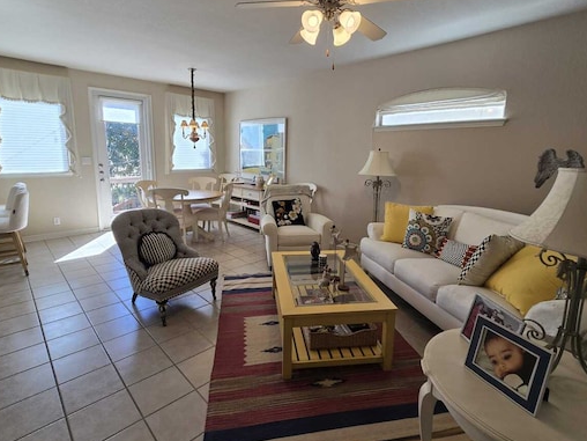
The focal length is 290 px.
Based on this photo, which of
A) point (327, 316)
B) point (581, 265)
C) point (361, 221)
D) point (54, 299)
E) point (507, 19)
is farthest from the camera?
point (361, 221)

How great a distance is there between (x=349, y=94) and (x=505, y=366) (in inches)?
142

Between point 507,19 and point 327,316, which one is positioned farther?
point 507,19

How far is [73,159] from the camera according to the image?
450 cm

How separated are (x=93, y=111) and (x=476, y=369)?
5.67 metres

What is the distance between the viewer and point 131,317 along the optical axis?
8.33 feet

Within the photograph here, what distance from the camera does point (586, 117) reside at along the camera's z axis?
217cm

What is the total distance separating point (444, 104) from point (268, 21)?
2.00m

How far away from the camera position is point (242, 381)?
1879 mm

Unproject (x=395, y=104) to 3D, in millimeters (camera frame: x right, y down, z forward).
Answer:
(1254, -1427, 3396)

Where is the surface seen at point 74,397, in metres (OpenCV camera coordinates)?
(-1.25, 1.00, 1.77)

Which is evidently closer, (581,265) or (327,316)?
(581,265)

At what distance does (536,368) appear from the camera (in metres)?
0.88

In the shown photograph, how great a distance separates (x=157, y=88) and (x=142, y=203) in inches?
89.6

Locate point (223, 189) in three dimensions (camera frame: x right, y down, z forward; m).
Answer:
(-1.12, -0.53, 4.65)

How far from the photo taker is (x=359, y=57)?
11.2 ft

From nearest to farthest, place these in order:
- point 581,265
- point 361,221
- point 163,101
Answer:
point 581,265
point 361,221
point 163,101

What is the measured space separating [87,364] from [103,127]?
4.07 meters

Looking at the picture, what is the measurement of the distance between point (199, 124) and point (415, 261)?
16.2 ft

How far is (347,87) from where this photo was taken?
3819 mm

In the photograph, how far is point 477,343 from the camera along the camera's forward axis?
1036 mm

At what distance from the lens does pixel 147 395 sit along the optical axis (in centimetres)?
179

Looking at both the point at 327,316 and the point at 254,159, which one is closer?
the point at 327,316
